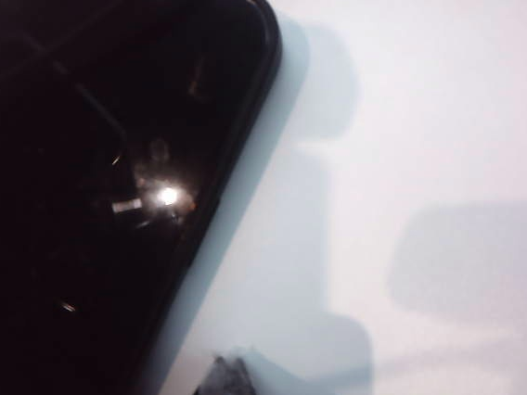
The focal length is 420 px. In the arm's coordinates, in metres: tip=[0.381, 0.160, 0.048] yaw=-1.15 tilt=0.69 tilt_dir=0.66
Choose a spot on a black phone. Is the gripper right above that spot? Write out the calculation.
Black phone: pixel (115, 91)
Going straight down, the gripper lands at: (242, 348)
Offset right in the picture ≈ -0.030 m
Offset up in the picture ≈ 0.065 m
Picture right, in the arm's axes = (cos(yaw), sin(yaw)) = (cos(-1.15), sin(-1.15)) = (0.408, -0.913)
Picture up, in the arm's axes = (-sin(yaw), cos(yaw)) = (0.913, 0.408)
Move = offset right · picture right + offset up · picture up = -0.030 · (0.408, -0.913) + 0.065 · (0.913, 0.408) = (0.047, 0.054) m
Goal = tip + move = (0.381, 0.160) + (0.047, 0.054) = (0.428, 0.214) m
Distance to move = √(0.047² + 0.054²) = 0.072 m
Lined up (within 0.02 m)? 0.072 ≥ 0.02, so no
